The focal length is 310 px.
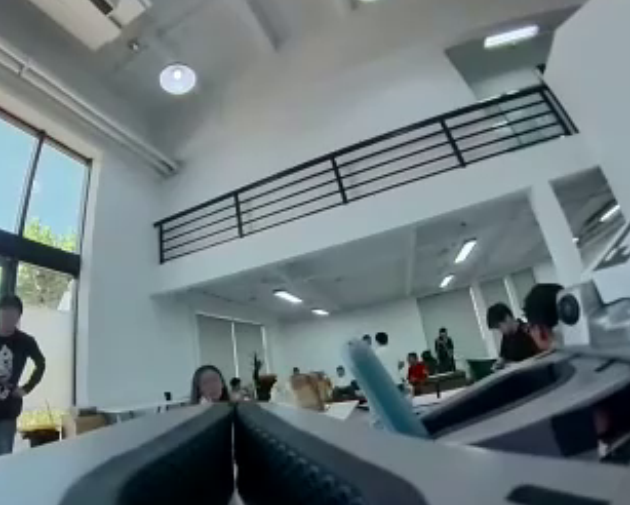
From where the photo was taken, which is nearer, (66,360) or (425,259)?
(66,360)

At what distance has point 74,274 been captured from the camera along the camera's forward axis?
3184 millimetres

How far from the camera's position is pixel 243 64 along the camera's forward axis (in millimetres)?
4792

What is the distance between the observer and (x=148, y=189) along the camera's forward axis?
463.0 centimetres

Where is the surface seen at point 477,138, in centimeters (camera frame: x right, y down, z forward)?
(213.0, -143.9, 386.1)

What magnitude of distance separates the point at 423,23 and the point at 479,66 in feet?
5.365

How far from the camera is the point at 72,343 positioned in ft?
9.752

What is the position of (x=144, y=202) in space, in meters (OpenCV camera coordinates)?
(-2.730, -0.852, 4.474)

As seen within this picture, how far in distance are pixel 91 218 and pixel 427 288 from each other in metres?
7.124

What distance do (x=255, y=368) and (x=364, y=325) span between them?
2948mm

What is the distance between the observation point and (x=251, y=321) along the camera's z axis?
7017 millimetres

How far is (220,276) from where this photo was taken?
406.3 centimetres

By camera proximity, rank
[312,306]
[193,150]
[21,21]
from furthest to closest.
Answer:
[312,306]
[193,150]
[21,21]

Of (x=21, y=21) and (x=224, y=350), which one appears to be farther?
(x=224, y=350)

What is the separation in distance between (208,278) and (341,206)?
2.038 meters

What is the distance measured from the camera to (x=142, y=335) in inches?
150.21

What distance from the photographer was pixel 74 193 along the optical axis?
11.531ft

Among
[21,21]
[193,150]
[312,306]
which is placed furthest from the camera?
[312,306]

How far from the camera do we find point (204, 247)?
4.345 metres

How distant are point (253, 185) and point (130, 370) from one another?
10.156 ft

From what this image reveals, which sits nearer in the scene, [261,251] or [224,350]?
[261,251]

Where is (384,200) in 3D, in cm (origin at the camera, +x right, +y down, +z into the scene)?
(84.3, -62.3, 377.7)

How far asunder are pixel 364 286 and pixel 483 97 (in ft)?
14.016
